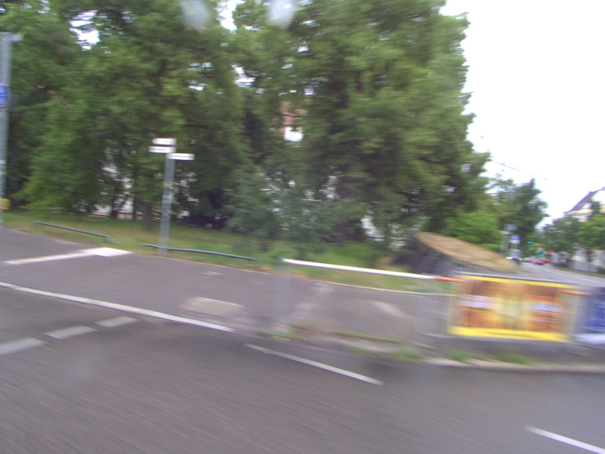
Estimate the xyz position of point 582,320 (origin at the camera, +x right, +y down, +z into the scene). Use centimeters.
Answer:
(428, 138, 573)

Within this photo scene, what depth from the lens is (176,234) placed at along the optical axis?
15553 millimetres

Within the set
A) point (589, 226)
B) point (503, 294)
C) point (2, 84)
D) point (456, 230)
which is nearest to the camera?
point (503, 294)

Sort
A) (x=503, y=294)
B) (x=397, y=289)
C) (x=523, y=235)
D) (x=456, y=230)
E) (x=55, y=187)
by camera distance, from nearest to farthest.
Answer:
(x=503, y=294)
(x=397, y=289)
(x=55, y=187)
(x=456, y=230)
(x=523, y=235)

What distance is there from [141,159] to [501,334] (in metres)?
11.0

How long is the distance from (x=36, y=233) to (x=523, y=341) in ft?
42.6

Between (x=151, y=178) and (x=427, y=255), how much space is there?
35.3ft

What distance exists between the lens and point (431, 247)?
39.1 ft

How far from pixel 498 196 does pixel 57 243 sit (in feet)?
170

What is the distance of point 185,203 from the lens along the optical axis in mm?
28540

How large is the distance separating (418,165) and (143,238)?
32.1 feet

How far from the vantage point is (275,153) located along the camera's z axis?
65.2ft

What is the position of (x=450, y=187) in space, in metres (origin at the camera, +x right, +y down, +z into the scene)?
(8.07, -2.07, 20.53)

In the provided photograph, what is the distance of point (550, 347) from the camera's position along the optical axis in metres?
5.95

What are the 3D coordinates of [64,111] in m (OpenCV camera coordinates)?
(-7.88, -3.67, 12.32)

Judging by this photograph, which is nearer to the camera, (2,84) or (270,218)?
(2,84)

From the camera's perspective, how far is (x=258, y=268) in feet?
31.1

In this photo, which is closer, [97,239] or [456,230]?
[97,239]

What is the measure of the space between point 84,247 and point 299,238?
5.84m

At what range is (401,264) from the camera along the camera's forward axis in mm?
12499

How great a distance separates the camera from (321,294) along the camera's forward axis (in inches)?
303

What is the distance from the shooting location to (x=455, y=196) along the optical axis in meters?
19.9

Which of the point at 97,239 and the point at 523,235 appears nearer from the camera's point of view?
the point at 97,239
